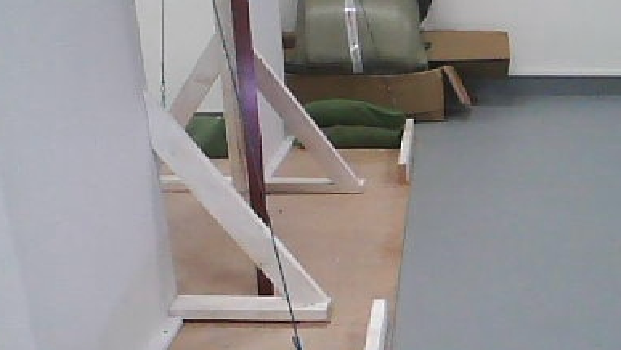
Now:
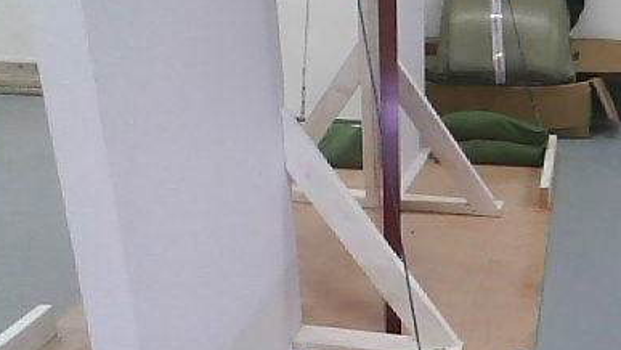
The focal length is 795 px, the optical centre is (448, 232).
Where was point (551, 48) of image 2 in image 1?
[403, 39]
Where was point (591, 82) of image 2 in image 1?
[442, 70]
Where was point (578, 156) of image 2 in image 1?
[434, 137]
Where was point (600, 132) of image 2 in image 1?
[454, 115]
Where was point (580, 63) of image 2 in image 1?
[431, 52]
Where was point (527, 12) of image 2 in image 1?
[378, 5]
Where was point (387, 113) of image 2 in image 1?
[246, 96]
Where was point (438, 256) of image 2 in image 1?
[305, 230]
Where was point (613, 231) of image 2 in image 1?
[465, 200]
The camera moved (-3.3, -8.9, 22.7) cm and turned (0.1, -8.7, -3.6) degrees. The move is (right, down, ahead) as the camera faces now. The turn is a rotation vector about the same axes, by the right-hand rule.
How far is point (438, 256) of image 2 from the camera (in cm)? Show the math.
Same point in image 1: (305, 230)
Lens distortion: small
With the camera's turn undone = (305, 230) rotated by (-0.1, 8.7, 3.6) degrees = (428, 226)
Parallax in y = 226 - 256 = -30 px
Pixels from centre = 226 - 232 = -6 px
Depth = (focal length * move down - pixels from centre * move ahead) / parallax = (795 * (-8.9) - (-6) * 22.7) / (-30) = (-7075.5 - (-136.2)) / (-30) = -6939.3 / (-30) = 231.3 cm
